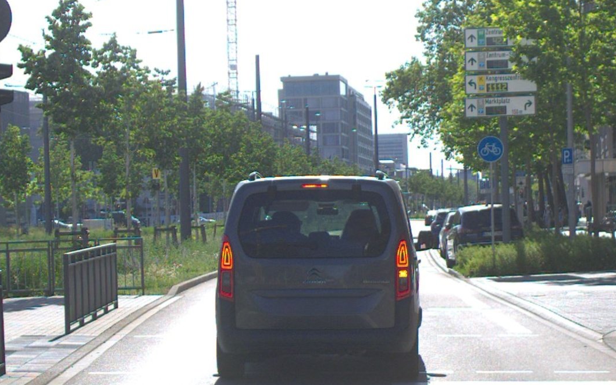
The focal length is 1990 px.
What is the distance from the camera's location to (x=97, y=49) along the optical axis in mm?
36550

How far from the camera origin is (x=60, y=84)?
36.7 meters

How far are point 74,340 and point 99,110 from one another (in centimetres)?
1440

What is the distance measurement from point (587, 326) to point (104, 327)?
6019mm

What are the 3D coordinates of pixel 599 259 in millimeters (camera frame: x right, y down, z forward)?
(6607, 1507, 45300)

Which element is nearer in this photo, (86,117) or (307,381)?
(307,381)

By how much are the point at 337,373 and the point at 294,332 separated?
1.78 m

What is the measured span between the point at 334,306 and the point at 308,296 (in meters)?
0.30

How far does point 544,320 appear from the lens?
2631 centimetres

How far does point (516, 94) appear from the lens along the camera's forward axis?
4935 centimetres

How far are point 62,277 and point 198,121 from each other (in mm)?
22307

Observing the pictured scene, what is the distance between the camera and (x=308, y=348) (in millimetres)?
16659

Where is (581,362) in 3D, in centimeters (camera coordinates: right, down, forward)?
(264, 163, 1922)

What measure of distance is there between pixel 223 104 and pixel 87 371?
4953 cm

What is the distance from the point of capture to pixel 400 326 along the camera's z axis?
16750 millimetres

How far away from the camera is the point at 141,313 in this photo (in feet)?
90.3

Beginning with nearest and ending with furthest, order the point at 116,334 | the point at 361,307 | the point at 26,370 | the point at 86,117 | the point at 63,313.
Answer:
the point at 361,307, the point at 26,370, the point at 116,334, the point at 63,313, the point at 86,117

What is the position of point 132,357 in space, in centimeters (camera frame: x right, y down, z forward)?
(-178, 166, 2018)

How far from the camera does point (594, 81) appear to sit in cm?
4599

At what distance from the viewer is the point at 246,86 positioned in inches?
3116

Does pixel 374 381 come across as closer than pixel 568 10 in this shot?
Yes

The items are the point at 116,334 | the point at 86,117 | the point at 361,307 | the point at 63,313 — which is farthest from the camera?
the point at 86,117
